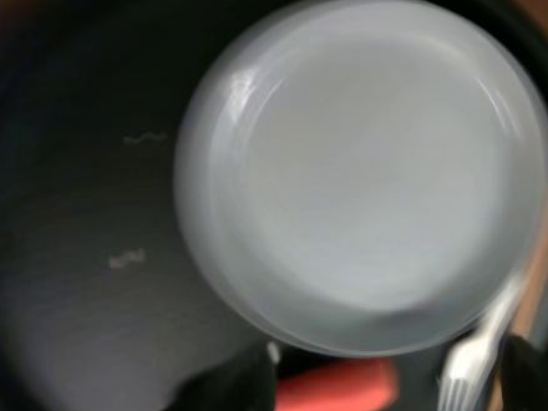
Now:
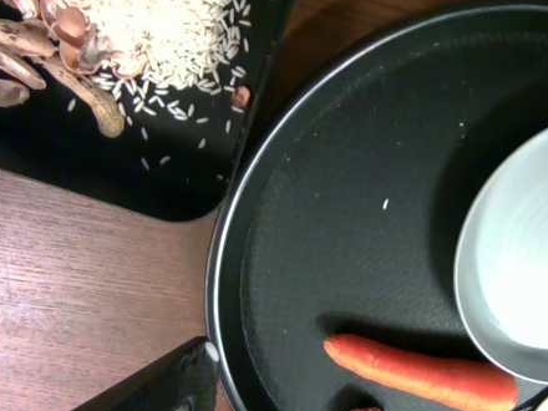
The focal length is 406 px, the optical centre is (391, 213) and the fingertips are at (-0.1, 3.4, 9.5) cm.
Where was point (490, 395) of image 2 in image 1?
[348, 395]
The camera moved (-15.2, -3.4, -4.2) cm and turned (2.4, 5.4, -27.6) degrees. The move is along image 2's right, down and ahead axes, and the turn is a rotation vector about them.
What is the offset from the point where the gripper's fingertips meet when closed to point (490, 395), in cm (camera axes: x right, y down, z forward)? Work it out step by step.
Match in image 1: (348, 395)
Lens distortion: small
Without the rotation = (348, 395) rotated by (-2.4, -5.4, 27.6) degrees = (221, 368)
Parallax in x = 221 - 490 = -269 px
Pixels from centre = 221 - 391 = -170 px
Depth = (focal length * move right - pixels from centre * move ahead) / parallax = (406 * (-15.2) - (-170) * (-4.2)) / (-269) = (-6171.2 - 714) / (-269) = -6885.2 / (-269) = 25.6 cm
Right of the camera = (x - centre x) * depth / focal length = (490 - 391) * 25.6 / 406 = 6.2 cm
Down from the camera = (y - centre y) * depth / focal length = (395 - 213) * 25.6 / 406 = 11.5 cm
From the fingertips = (right, down, depth) - fingertips = (6.2, 11.5, 25.6) - (-0.1, 3.4, 9.5) = (6.3, 8.1, 16.1) cm
Would closing now pinch that exact spot? no
